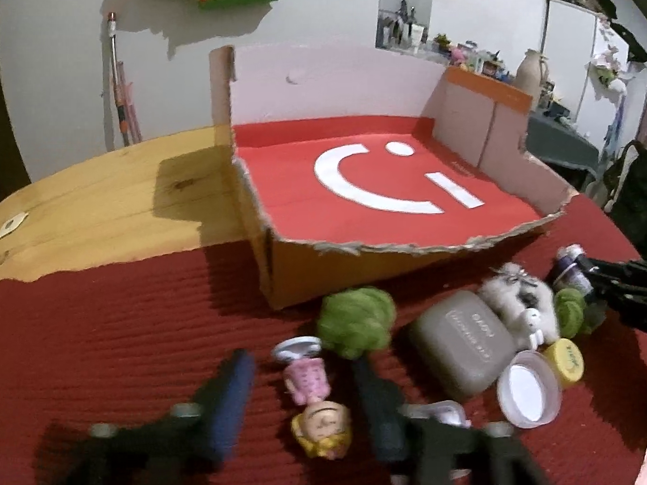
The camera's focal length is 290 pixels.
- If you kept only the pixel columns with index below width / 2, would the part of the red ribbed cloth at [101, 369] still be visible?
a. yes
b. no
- a. yes
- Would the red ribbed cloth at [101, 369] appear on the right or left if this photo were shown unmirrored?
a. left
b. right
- a. left
